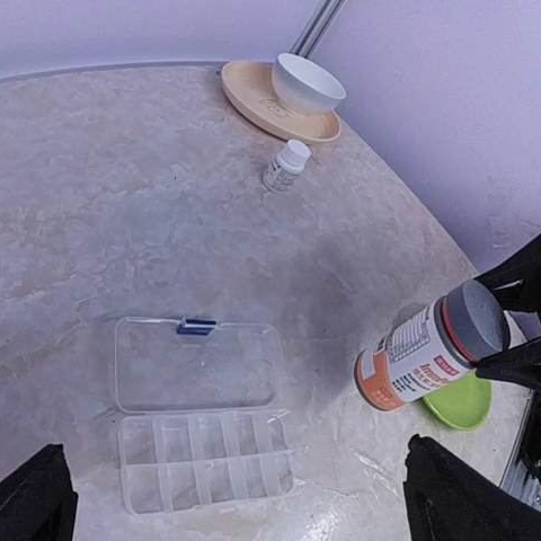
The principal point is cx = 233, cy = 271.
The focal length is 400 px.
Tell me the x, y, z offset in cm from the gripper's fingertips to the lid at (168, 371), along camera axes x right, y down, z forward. -4.8, 2.1, 18.4
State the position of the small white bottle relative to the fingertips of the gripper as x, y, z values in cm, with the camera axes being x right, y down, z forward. 5.9, -16.7, 32.3
